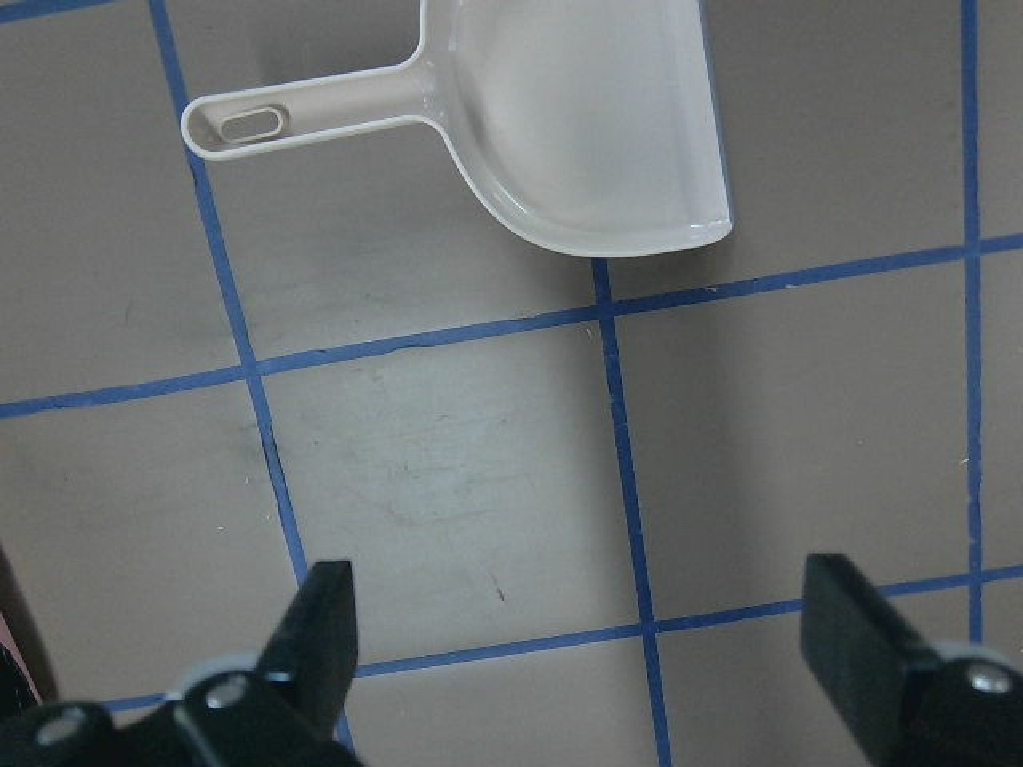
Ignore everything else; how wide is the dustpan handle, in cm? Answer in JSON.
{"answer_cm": 3.0}
